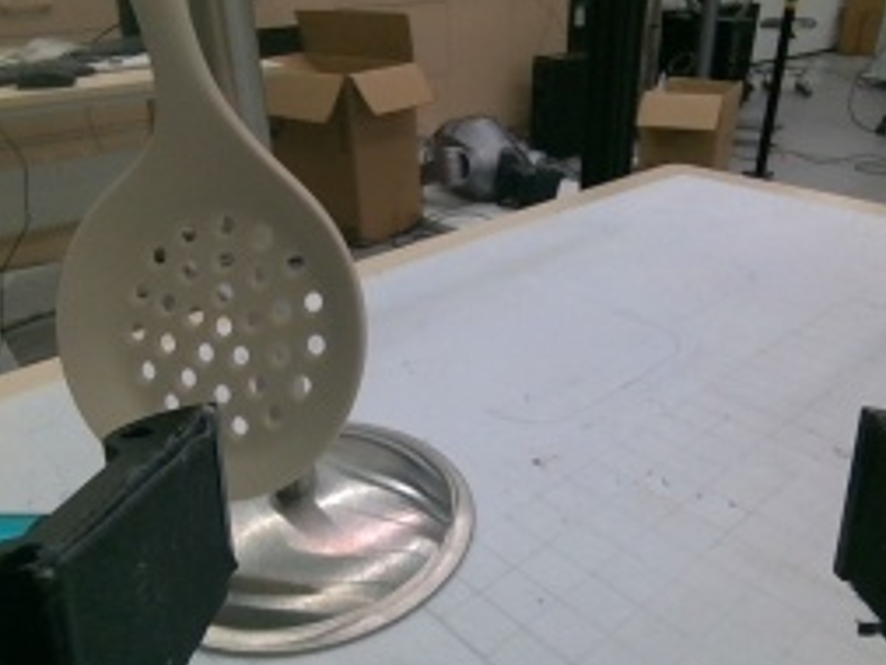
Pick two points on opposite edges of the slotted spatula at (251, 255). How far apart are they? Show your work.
True size ~ 7.9 cm
Opposite edges: (90, 216), (356, 281)
Size in the image = sqrt((356 - 90)**2 + (281 - 216)**2) = 274 px
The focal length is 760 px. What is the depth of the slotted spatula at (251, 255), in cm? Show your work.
Distance from the camera = focal length * true size / size in the image = 760 * 7.9 / 274 = 21.9 cm
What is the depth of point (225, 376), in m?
0.230
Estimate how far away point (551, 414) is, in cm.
39.7
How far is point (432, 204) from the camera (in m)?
2.661
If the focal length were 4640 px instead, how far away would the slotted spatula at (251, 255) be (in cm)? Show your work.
Distance from the camera = focal length * true size / size in the image = 4640 * 7.9 / 274 = 133.8 cm
